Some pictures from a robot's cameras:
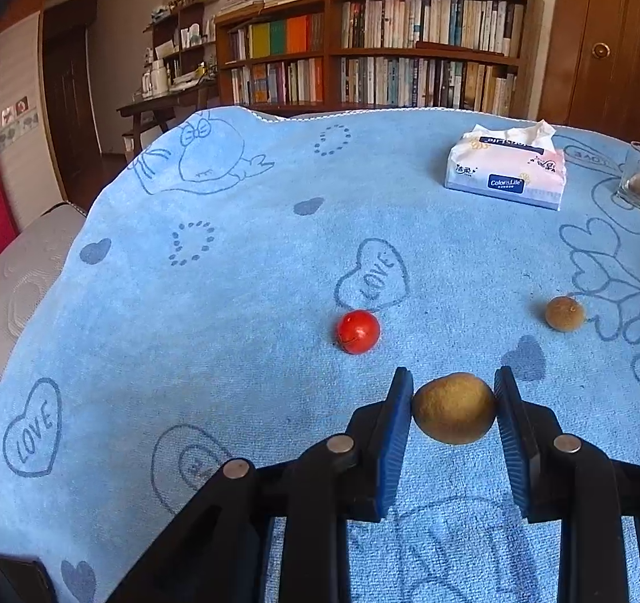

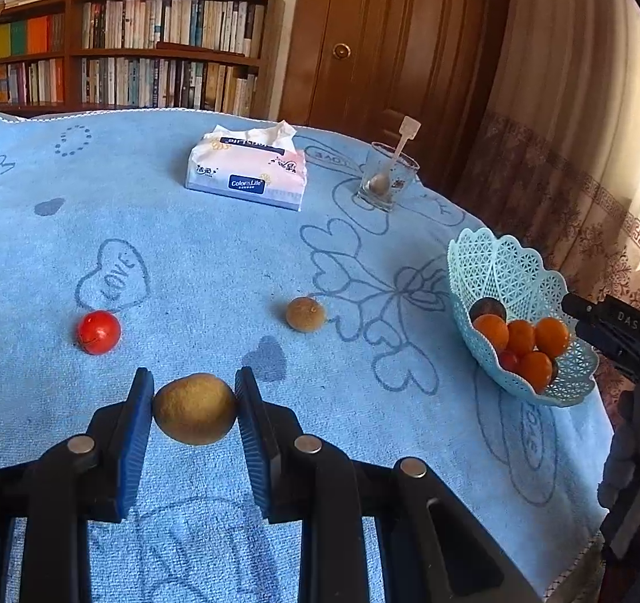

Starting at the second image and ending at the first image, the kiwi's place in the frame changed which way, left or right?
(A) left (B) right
B
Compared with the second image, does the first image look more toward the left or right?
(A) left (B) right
A
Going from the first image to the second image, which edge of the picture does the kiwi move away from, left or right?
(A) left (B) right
B
